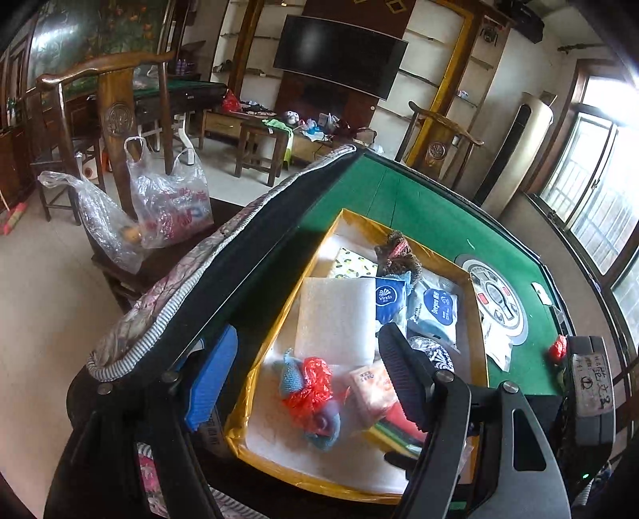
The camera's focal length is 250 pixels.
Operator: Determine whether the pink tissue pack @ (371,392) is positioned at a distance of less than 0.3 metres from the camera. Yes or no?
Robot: Yes
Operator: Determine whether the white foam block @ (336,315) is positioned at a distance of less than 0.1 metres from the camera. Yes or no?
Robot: No
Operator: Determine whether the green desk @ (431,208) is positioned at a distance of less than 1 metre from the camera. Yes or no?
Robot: Yes
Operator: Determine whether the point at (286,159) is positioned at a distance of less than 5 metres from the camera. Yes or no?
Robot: Yes
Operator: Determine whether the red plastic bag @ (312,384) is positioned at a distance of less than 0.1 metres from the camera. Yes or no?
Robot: No
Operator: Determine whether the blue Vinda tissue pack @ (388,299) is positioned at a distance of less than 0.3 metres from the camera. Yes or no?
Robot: Yes
